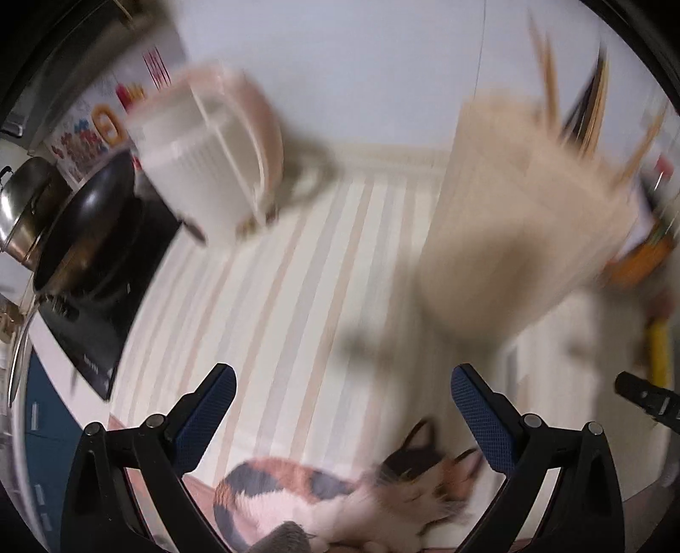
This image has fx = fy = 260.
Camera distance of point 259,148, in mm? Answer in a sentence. It's roughly 201mm from the lens.
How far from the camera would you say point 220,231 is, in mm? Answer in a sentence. The depth is 289mm.
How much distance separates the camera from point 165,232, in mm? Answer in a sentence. Point 165,232 sits about 353mm away.
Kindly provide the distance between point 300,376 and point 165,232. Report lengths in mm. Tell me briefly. roughly 329mm
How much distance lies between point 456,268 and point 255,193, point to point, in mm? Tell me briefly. Close to 227mm.
